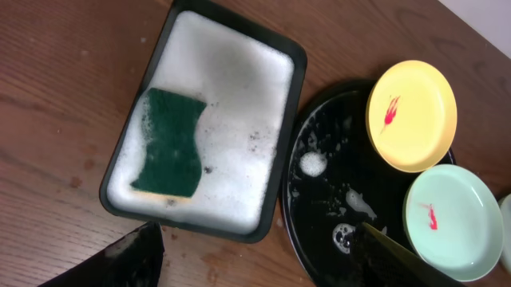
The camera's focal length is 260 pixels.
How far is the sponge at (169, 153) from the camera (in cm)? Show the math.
Actual span: about 11.2 cm
Endpoints: (163, 193), (180, 95)
Span in the image = sqrt((180 - 163)^2 + (193 - 95)^2) = 99 px
Depth = focal length * actual span / span in the image = 260 * 11.2 / 99 = 29.4 cm
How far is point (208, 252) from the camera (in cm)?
31.9
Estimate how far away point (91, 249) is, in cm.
27.6
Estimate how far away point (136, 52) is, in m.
0.32
